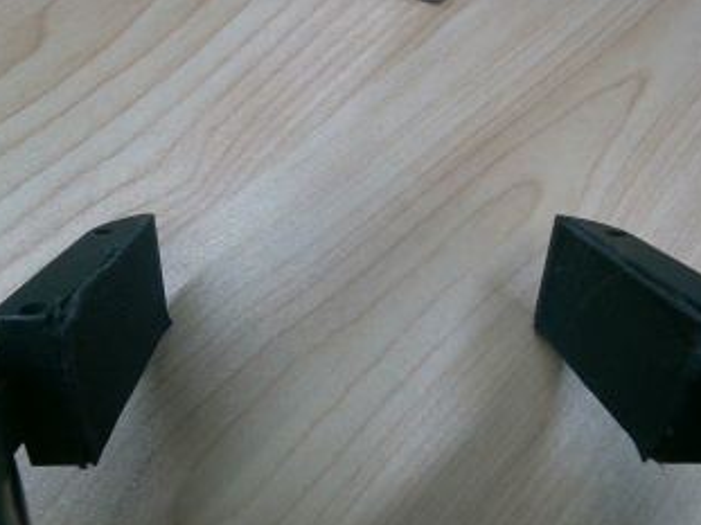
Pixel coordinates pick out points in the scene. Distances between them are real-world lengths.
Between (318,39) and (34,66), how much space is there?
77 millimetres

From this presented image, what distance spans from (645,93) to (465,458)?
0.108 m

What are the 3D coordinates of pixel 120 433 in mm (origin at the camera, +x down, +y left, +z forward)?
(34, 45, 93)

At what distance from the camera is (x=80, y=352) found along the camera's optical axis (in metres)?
0.066

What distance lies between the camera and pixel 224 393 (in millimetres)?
98

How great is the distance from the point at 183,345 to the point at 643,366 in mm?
83

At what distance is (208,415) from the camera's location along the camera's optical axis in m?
0.096

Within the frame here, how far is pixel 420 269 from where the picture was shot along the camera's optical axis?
111mm

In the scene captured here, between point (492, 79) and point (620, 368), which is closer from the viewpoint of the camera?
point (620, 368)

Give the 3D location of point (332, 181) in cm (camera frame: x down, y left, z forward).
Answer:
(-2.0, 0.5, 11.8)

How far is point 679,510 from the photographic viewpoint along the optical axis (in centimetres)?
9.5

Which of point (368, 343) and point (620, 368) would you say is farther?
point (368, 343)

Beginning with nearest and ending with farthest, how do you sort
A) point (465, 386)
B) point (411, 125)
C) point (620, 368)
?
point (620, 368) → point (465, 386) → point (411, 125)

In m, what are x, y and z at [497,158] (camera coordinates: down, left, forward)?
(-0.026, -0.036, 0.124)

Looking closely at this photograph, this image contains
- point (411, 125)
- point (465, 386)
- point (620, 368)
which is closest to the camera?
point (620, 368)

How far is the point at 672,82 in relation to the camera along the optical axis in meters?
0.137

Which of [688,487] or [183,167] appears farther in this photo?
[183,167]

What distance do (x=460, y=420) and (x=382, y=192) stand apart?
0.054 m

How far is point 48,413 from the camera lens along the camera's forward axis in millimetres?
65

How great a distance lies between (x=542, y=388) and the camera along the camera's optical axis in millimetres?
102

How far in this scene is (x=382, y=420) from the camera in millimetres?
98

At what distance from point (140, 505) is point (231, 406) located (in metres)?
0.024
